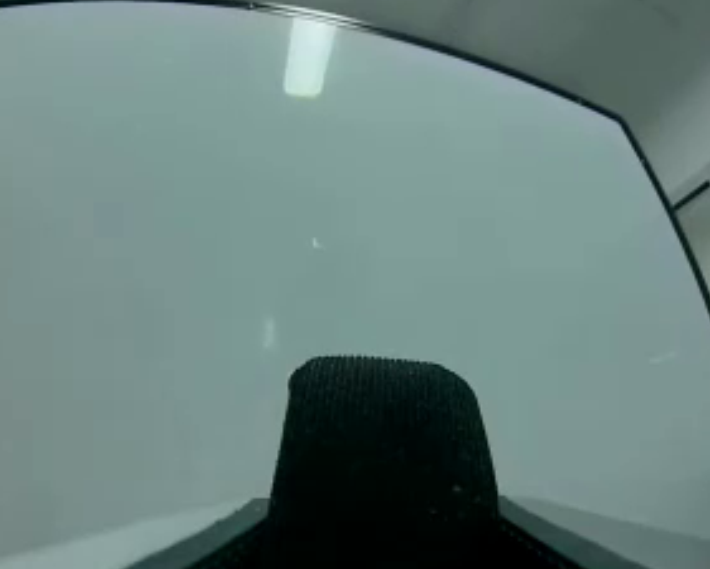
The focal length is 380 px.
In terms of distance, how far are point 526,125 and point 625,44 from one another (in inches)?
87.96

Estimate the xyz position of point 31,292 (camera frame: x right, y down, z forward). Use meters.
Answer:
(-0.180, 0.001, 0.179)

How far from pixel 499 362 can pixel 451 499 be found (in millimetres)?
162

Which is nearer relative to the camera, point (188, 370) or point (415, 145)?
point (188, 370)

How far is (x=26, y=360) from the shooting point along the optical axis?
164 millimetres

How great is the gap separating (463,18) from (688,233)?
5.410 feet

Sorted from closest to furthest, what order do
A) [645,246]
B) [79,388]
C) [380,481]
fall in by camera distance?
[380,481]
[79,388]
[645,246]

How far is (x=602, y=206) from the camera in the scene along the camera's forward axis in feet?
1.191

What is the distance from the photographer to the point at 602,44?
5.922 ft

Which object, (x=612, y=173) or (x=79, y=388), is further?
(x=612, y=173)

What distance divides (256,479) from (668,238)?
1.659ft

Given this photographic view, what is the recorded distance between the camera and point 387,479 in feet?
0.311

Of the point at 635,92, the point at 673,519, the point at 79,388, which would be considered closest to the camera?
the point at 79,388

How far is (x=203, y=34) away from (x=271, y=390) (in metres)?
0.326

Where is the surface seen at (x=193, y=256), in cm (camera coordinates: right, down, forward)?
(-9.4, -1.7, 21.5)

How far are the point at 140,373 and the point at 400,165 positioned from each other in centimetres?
23.2

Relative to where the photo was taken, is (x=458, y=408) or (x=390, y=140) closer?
(x=458, y=408)

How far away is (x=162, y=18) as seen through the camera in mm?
311

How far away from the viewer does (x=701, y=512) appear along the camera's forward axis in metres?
0.226

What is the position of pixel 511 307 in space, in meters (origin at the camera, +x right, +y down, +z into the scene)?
(0.114, 0.016, 0.263)

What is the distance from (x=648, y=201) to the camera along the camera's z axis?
407mm

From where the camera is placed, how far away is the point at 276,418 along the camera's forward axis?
0.188 metres

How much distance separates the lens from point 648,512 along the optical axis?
215 mm
